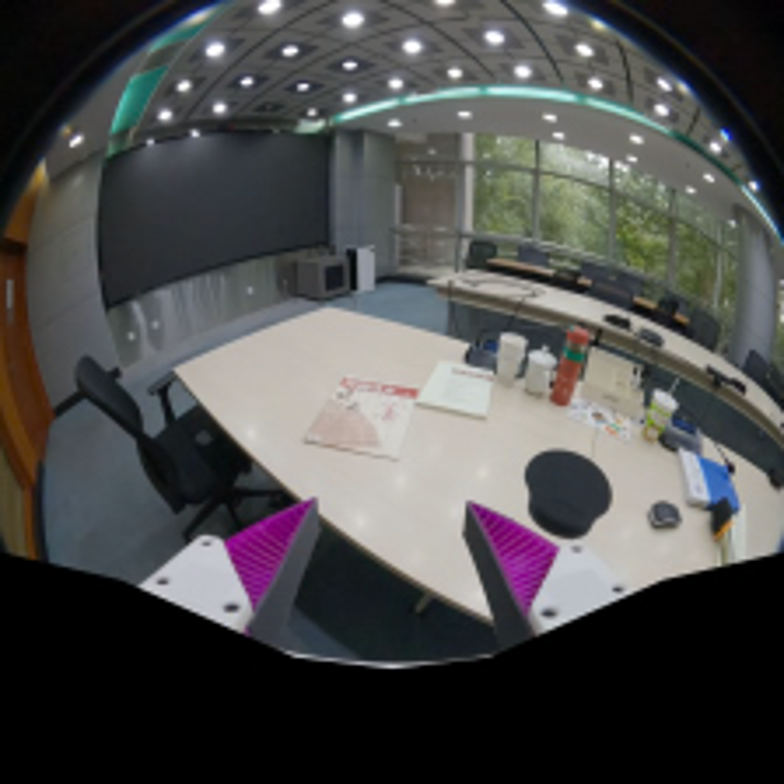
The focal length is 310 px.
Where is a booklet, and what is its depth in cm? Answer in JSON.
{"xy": [369, 418], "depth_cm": 72.3}
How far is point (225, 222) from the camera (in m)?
3.114
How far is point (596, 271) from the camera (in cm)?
351.6
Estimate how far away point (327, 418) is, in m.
0.716
